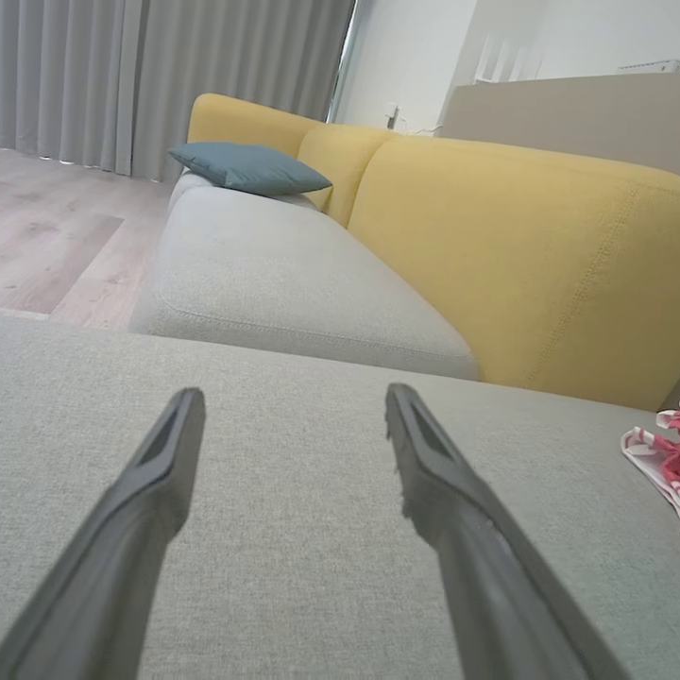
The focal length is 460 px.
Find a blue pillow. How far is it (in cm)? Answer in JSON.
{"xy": [248, 168], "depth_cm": 165.5}
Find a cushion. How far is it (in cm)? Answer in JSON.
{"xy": [265, 281], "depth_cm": 74.9}
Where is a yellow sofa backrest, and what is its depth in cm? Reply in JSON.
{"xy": [571, 253], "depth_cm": 68.6}
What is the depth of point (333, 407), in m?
0.41
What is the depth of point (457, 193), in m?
1.01
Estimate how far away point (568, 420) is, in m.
0.52
